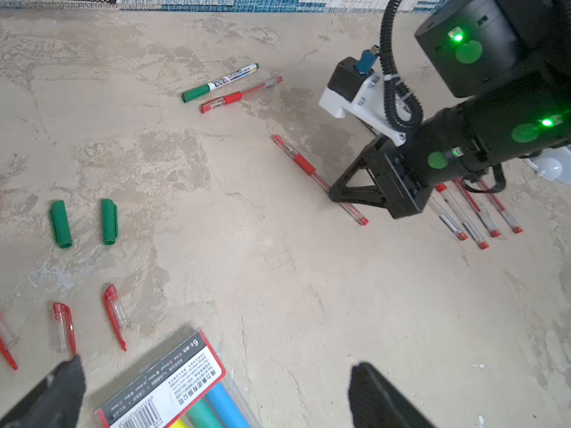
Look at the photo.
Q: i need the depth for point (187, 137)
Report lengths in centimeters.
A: 37.3 centimeters.
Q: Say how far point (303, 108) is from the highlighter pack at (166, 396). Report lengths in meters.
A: 0.384 meters.
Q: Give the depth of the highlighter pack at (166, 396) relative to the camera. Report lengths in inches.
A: 9.3 inches.
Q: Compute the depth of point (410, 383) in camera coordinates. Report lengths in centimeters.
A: 35.4 centimeters.
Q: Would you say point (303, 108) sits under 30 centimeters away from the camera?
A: No.
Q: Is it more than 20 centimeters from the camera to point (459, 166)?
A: Yes.
